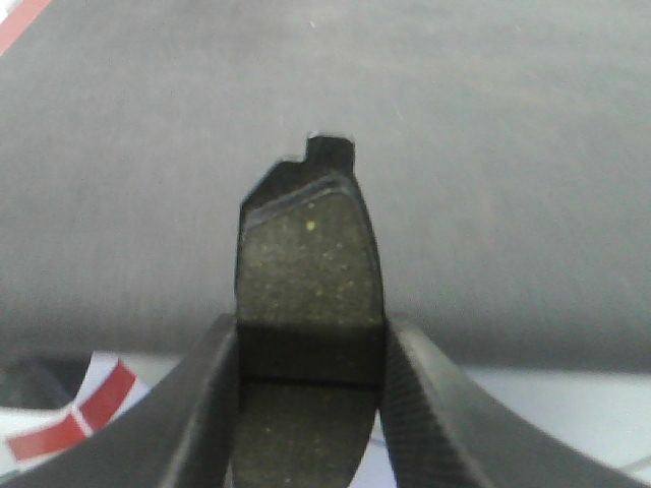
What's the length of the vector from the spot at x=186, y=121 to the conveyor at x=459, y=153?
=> 11.1 inches
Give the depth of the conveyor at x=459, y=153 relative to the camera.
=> 19.3 inches
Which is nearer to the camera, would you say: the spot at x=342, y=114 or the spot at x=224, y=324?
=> the spot at x=224, y=324
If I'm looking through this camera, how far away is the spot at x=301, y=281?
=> 4.4 inches
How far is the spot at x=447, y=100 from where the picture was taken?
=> 22.1 inches
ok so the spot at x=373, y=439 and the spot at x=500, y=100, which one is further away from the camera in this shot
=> the spot at x=500, y=100
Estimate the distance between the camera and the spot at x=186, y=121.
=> 20.9 inches
